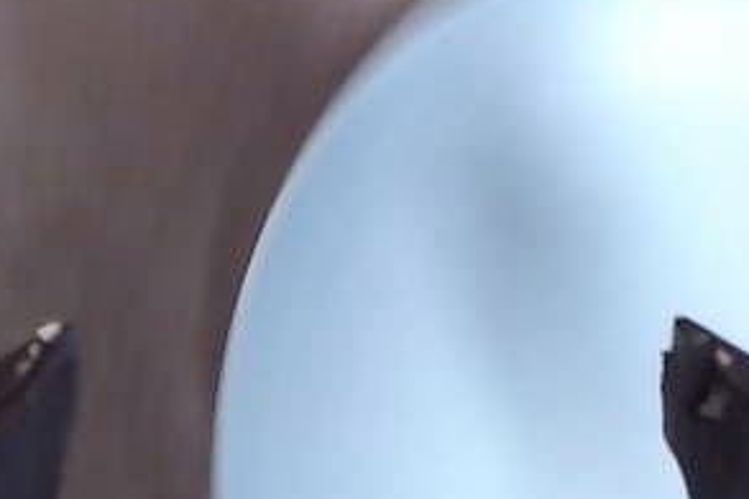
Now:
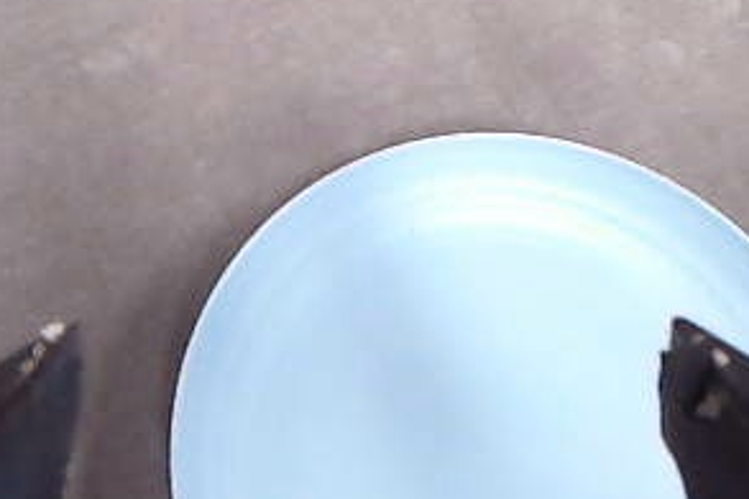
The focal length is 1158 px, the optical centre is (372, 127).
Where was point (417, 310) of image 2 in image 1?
[590, 209]
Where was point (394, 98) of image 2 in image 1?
out of view
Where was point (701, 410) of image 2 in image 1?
on the gripper
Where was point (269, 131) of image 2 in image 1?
out of view
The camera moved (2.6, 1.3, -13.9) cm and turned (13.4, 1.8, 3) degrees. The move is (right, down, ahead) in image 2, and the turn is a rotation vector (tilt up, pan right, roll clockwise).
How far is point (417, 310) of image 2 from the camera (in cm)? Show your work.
Same point in image 1: (590, 209)
Lens distortion: small
Corrected for the turn = (590, 209) rotated by (-13.4, -1.8, -3) degrees = (573, 478)
Disparity in y = 478 - 310 = 168 px
Pixels from centre = 478 - 127 = 351 px
Depth = (focal length * move down - pixels from centre * move ahead) / disparity = (1158 * 1.3 - 351 * (-13.9)) / 168 = (1505.4 - (-4878.9)) / 168 = 6384.3 / 168 = 38.0 cm
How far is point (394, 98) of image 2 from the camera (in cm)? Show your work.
Same point in image 1: out of view, so can't triangulate
Estimated depth ≈ 42.9 cm
